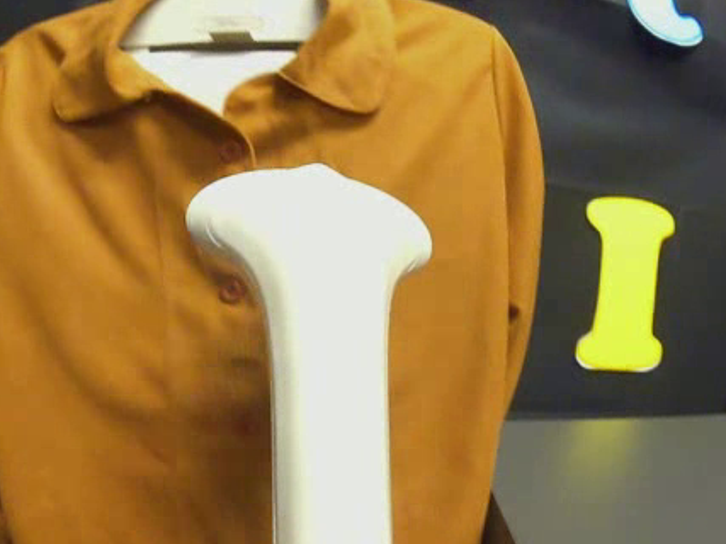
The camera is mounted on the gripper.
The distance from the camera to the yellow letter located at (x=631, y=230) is 77.0 cm.
